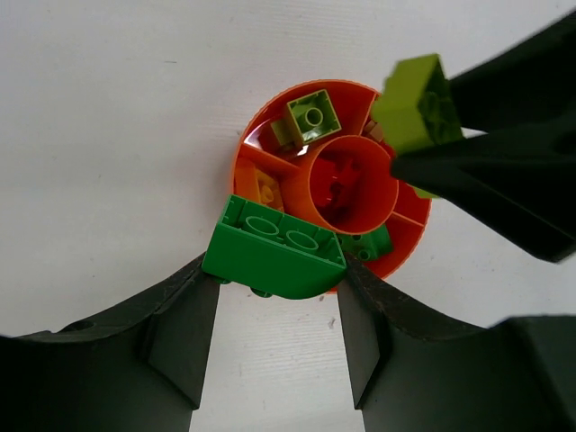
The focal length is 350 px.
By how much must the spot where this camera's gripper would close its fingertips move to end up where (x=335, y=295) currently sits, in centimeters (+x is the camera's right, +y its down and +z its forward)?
(5.0, 5.7, 19.7)

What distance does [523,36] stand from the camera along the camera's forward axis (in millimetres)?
396

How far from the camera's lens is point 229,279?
0.120m

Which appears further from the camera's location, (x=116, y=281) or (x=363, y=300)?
(x=116, y=281)

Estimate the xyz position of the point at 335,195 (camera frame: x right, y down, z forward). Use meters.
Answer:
(0.033, -0.019, 0.261)

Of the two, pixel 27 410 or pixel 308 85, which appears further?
pixel 308 85

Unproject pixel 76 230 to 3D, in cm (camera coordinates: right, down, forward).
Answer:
(-17.6, 0.8, 28.6)

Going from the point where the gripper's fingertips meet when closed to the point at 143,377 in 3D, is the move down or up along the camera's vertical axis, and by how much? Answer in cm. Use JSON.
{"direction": "down", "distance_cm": 1.6}

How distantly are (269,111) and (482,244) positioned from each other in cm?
29.2

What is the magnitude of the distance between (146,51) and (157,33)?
18 millimetres

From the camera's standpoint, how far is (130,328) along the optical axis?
0.070m

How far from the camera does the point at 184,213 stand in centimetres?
30.7

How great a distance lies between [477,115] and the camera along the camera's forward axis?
164 millimetres

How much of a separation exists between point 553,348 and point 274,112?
238mm

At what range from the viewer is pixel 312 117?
0.254 metres

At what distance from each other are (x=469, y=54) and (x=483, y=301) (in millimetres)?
272

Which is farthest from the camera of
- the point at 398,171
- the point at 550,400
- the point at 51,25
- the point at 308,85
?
the point at 51,25

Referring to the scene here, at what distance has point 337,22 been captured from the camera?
338 mm

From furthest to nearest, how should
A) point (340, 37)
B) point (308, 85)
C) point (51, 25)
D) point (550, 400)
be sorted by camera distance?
point (340, 37) → point (51, 25) → point (308, 85) → point (550, 400)

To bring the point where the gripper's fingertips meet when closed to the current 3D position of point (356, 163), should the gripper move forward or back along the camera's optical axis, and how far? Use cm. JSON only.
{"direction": "forward", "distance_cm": 10.3}

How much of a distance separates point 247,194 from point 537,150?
0.176 metres

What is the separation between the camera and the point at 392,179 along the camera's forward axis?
9.03 inches

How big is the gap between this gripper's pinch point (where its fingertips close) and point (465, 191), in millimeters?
87

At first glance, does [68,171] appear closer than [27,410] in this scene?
No

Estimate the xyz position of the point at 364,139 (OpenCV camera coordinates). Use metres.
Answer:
(0.047, -0.051, 0.221)

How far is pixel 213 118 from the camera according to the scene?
1.020 ft

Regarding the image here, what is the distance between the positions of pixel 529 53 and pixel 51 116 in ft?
1.044
